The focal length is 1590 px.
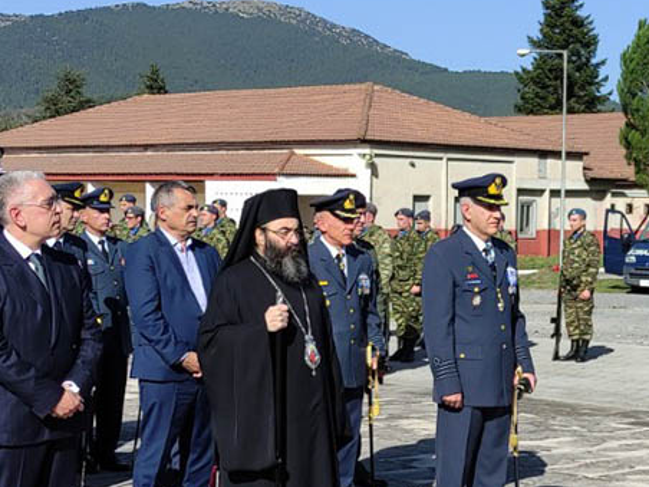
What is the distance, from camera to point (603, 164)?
238ft

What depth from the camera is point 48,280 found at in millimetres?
6498

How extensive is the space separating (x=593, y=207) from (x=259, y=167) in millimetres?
18302

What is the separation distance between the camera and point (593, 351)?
74.6 ft

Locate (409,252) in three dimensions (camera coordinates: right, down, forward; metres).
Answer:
(1.10, 0.11, 20.50)

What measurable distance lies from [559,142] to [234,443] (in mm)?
63594

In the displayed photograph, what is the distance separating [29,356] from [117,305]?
5.55 m

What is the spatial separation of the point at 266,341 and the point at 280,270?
1.19ft

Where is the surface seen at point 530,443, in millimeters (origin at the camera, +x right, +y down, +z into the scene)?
(1724, 1669, 13251)

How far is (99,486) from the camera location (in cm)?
1105

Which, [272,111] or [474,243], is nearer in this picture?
[474,243]

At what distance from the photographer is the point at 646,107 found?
52.1 m

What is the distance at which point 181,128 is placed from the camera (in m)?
60.9

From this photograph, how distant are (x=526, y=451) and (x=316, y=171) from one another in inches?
1565

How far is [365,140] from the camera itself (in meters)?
53.5

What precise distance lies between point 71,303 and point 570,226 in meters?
14.9

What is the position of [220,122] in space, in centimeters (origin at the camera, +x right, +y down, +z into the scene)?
(-394, -455, 6052)

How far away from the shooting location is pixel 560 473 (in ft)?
38.3

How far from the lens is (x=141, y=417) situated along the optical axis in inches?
356

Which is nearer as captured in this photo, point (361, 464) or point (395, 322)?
point (361, 464)

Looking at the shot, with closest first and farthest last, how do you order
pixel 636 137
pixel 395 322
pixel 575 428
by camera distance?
pixel 575 428 < pixel 395 322 < pixel 636 137

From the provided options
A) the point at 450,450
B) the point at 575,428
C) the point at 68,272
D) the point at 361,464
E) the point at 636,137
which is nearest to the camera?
the point at 68,272

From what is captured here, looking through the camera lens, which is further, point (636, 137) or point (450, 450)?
point (636, 137)
